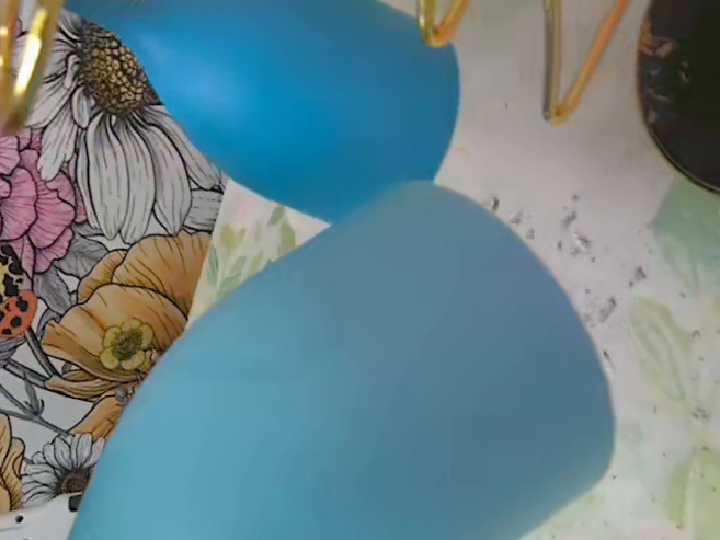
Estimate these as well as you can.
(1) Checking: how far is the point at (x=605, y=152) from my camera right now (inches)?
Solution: 15.8 inches
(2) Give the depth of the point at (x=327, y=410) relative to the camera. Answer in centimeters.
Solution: 13.3 centimeters
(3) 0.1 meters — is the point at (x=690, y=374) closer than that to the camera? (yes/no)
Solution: no
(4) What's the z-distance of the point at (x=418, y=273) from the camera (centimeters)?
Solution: 14.7 centimeters
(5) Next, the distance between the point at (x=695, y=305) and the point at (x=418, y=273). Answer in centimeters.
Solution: 24.1 centimeters
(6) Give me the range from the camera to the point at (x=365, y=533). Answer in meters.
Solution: 0.135 meters
